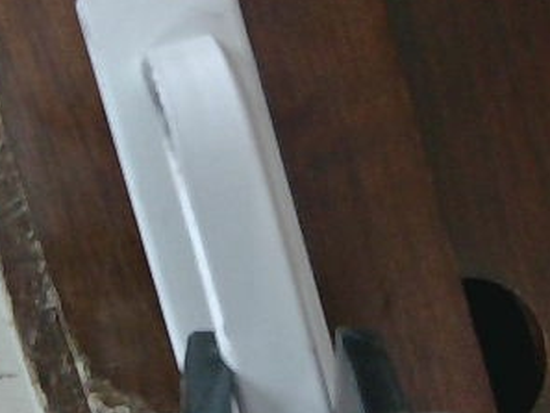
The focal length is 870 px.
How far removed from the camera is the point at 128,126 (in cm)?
15.8

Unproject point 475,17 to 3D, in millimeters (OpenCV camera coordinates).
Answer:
(46, -43, 198)

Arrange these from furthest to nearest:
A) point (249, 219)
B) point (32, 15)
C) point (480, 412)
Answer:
point (480, 412) > point (32, 15) > point (249, 219)

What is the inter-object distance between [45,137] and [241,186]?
0.189 feet

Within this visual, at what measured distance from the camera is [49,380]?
18.6cm

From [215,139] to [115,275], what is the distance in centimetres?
5.5

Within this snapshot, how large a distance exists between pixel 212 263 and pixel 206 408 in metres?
0.025

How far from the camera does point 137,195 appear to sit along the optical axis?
0.159 m

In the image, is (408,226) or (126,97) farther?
(408,226)

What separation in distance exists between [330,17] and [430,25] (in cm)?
2.4

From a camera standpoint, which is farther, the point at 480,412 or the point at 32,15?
the point at 480,412

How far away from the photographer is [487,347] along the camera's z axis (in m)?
0.206

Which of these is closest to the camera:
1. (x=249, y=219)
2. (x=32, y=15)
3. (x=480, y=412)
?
(x=249, y=219)

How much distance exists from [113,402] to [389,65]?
0.095 meters

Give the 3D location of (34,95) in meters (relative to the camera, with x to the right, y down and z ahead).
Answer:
(-0.051, -0.023, 0.179)

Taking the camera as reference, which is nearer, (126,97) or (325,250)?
(126,97)

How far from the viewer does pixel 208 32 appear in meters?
0.157

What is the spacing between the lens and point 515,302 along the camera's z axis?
8.13 inches

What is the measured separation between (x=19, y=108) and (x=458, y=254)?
104 mm

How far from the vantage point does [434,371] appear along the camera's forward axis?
0.199 meters

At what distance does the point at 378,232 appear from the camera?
0.194 m

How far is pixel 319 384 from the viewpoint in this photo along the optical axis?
14.4 cm

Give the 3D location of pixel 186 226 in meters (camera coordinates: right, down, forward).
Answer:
(-0.016, 0.004, 0.157)
